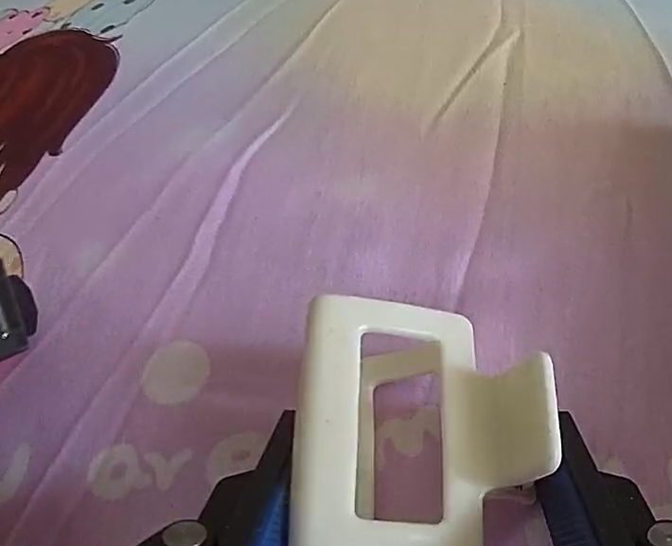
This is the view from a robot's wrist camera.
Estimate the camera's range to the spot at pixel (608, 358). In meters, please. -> Somewhere near 0.122 m.
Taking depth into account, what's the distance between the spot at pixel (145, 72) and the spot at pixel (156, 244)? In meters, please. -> Roughly 0.095 m in a straight line.
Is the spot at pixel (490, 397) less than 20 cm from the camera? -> yes
